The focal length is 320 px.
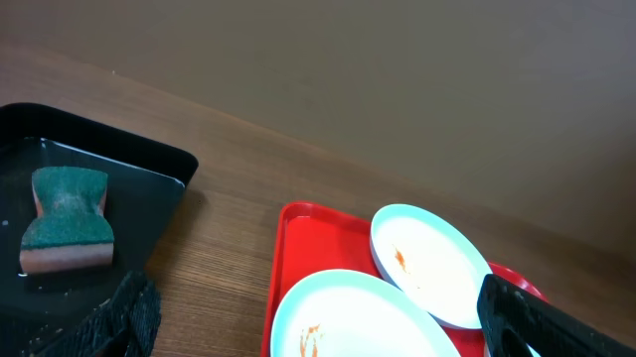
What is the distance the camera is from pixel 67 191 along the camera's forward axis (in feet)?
0.847

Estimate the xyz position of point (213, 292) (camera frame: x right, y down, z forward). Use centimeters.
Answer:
(-9.2, 9.8, 27.9)

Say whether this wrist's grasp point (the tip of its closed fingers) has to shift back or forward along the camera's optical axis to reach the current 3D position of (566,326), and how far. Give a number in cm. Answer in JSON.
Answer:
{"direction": "back", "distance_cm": 3.0}

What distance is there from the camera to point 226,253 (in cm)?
32.0

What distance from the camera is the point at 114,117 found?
0.430 metres

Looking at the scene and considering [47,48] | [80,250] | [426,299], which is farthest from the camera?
[47,48]

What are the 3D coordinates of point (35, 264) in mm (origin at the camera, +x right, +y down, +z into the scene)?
(-195, 58, 219)

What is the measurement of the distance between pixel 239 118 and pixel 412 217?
34.6 cm

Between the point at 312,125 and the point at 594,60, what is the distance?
1.708 feet

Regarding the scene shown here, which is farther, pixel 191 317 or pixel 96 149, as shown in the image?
pixel 96 149

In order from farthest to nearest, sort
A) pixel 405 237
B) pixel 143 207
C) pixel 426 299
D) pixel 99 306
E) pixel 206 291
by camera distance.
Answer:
pixel 405 237 → pixel 426 299 → pixel 143 207 → pixel 206 291 → pixel 99 306

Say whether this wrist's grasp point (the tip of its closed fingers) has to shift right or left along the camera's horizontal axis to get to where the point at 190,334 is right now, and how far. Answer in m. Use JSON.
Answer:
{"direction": "left", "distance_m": 0.096}

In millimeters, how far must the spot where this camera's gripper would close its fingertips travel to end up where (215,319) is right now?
200

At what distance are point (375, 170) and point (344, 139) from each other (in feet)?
0.291

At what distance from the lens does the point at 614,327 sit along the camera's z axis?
1.709 feet

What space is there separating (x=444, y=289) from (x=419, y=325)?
0.319 feet

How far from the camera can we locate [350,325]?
11.90 inches

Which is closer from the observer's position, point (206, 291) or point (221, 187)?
point (206, 291)

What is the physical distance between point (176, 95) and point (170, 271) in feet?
1.237

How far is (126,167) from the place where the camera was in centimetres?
35.9

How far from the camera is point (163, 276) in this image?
0.893ft

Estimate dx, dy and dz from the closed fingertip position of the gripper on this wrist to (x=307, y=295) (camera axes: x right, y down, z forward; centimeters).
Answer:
(-1.0, 7.5, 20.7)

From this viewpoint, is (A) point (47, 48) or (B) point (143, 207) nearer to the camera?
(B) point (143, 207)

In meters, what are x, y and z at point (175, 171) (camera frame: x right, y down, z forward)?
(-0.164, -0.010, 0.368)

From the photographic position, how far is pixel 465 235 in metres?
0.572

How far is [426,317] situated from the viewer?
1.066 ft

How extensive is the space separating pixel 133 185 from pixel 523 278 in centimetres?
54.7
